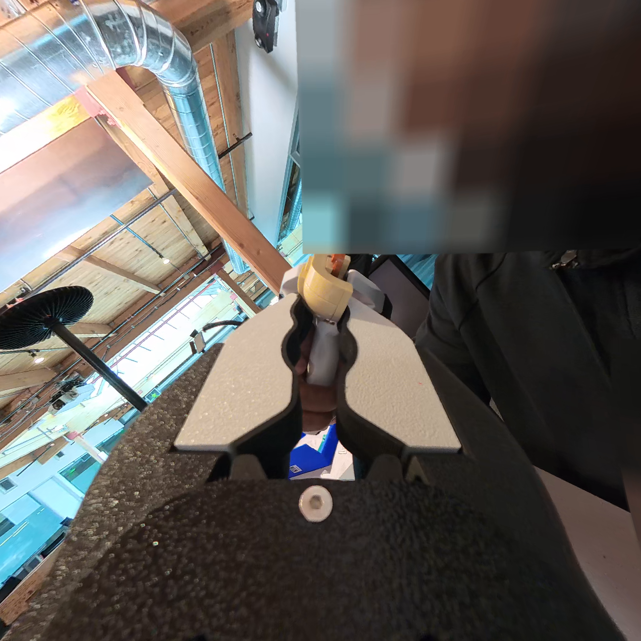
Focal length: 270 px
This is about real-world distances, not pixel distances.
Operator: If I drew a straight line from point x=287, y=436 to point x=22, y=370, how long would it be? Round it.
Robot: About 270 in
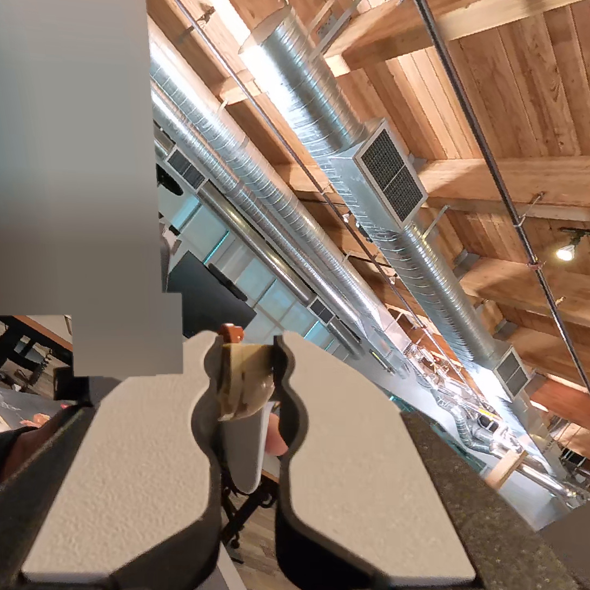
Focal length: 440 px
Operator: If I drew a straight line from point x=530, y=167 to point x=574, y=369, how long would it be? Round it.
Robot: About 99 in
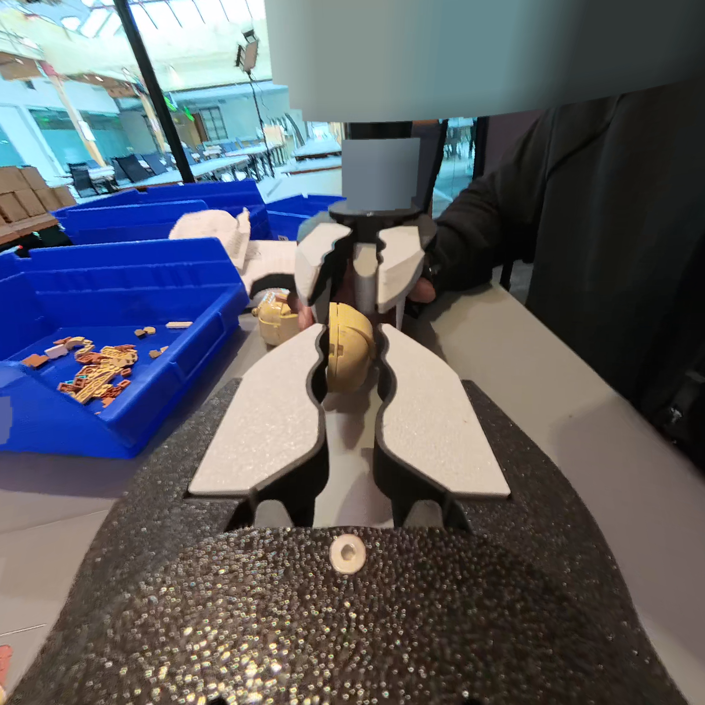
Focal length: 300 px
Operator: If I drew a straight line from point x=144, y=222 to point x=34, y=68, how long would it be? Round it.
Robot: About 283 in
